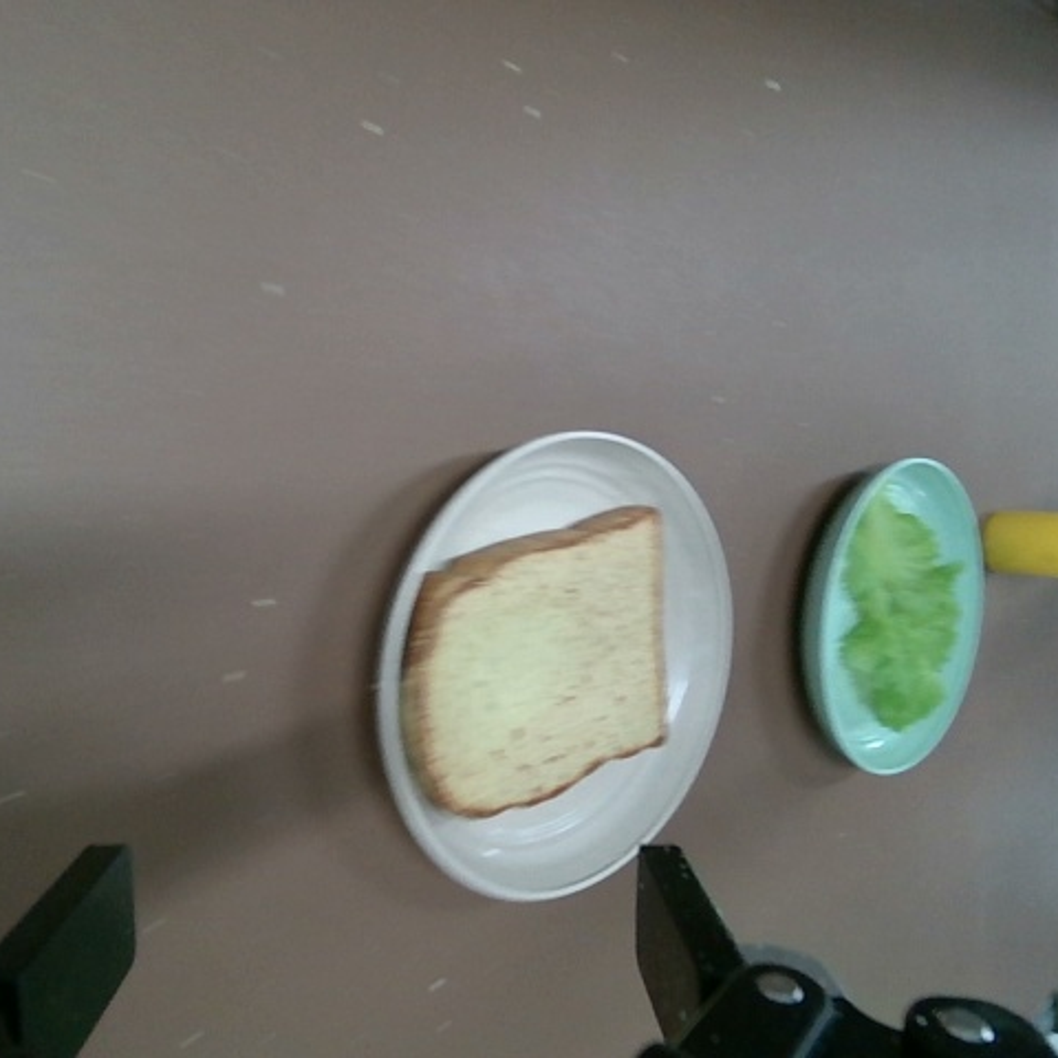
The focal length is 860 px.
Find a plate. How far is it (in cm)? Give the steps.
Location: (549, 849)
Edge pixels: (507, 897), (600, 432)
Span in pixels = sqrt((600 - 507)**2 + (897 - 432)**2) = 474 px
Real span ~ 19.9 cm
Depth = focal length * real span / span in pixels = 860 * 19.9 / 474 = 36.1 cm
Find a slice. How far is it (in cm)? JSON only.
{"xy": [534, 660], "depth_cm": 35.5}
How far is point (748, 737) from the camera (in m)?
0.487
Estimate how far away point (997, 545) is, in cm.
63.8
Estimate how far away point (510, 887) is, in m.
0.358
